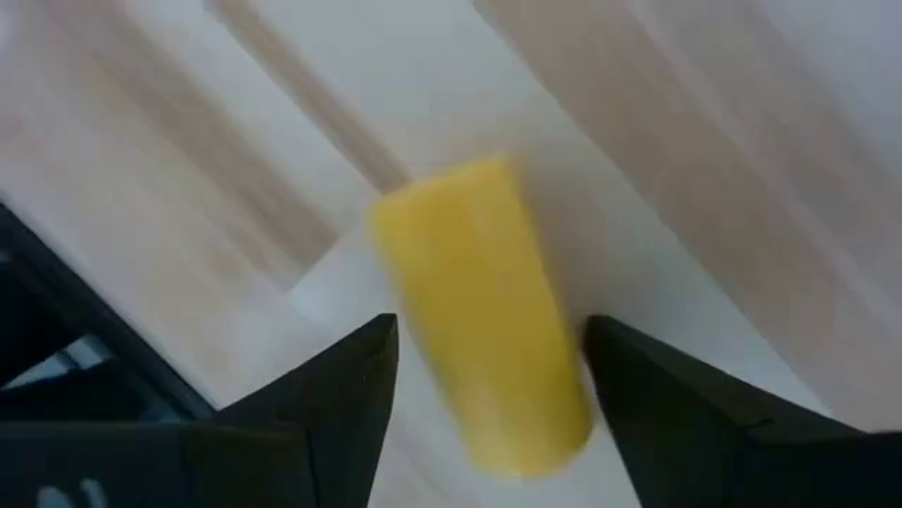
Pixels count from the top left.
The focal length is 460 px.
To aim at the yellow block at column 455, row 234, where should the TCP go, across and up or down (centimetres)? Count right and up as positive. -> [-1.1, 2.8]
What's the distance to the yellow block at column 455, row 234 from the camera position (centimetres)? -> 9.2
